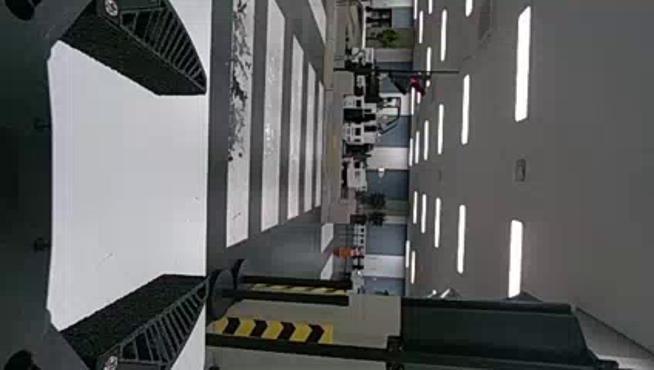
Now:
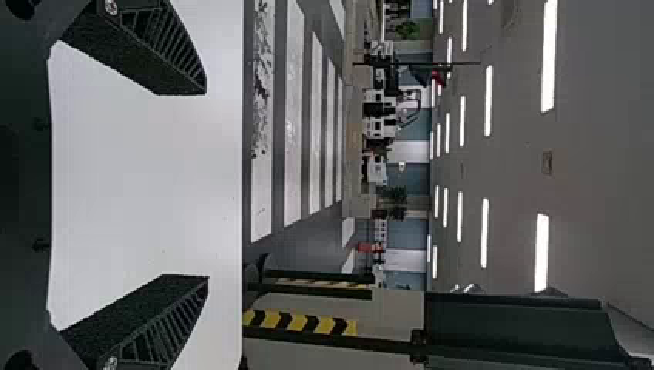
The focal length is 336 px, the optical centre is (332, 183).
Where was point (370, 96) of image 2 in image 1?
[351, 102]
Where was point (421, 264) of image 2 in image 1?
[400, 270]
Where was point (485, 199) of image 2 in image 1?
[462, 206]
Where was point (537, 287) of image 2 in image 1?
[511, 292]
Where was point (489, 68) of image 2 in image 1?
[467, 78]
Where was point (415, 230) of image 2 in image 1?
[394, 236]
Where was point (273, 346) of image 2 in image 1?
[247, 355]
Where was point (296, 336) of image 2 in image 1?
[271, 345]
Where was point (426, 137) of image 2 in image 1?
[405, 144]
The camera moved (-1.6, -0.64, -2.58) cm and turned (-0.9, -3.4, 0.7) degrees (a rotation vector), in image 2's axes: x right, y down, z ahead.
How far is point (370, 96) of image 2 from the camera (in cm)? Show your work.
Same point in image 1: (351, 102)
Lens distortion: small
Corrected for the turn = (351, 102) rotated by (0.9, 3.4, -0.7) degrees = (370, 96)
Disparity in x = 370 - 370 = 0 px, too small to triangulate
Depth ≈ 891.4 cm
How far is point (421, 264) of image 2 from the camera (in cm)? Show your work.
Same point in image 1: (400, 270)
Lens distortion: small
Corrected for the turn = (400, 270) rotated by (0.9, 3.4, -0.7) degrees = (422, 265)
Disparity in x = 422 - 421 = 1 px, too small to triangulate
Depth ≈ 1265.4 cm
